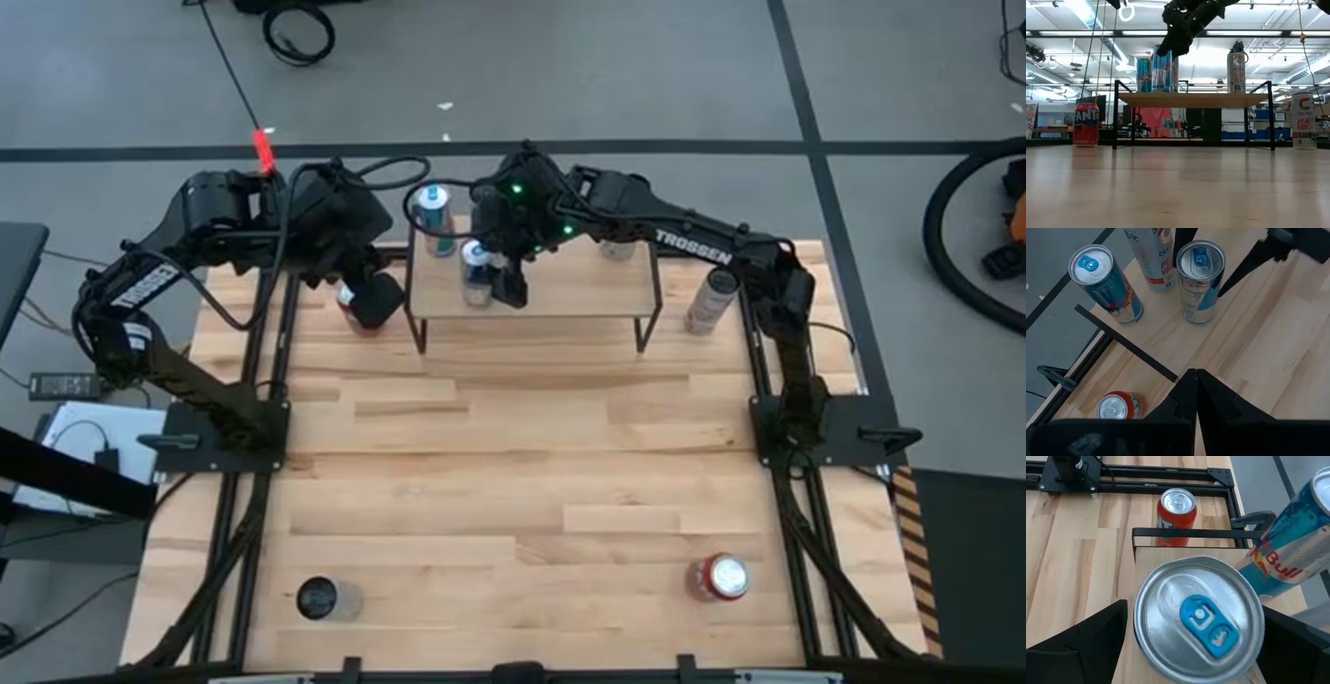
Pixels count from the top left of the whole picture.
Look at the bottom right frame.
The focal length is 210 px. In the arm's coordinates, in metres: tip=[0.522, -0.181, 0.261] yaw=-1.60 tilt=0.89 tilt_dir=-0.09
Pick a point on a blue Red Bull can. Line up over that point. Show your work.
Blue Red Bull can: at (1308, 538)
Where the gripper would land: (1186, 606)
Offset right in the image ≈ 0.079 m
Offset up in the image ≈ 0.045 m
Image right, in the arm's axes = (cos(yaw), sin(yaw)) = (cos(-1.60), sin(-1.60)) = (-0.029, -1.000)
Image up, in the arm's axes = (-sin(yaw), cos(yaw)) = (1.000, -0.029)
Move = offset right × image right + offset up × image up = 0.079 × (-0.029, -1.000) + 0.045 × (1.000, -0.029) = (0.043, -0.080) m
Target = tip + move = (0.522, -0.181) + (0.043, -0.080) = (0.565, -0.261) m
Length of the move = √(0.043² + (-0.080)²) = 0.091 m
Lined up before the move (within 0.02 m)? 0.091 ≥ 0.02, so no
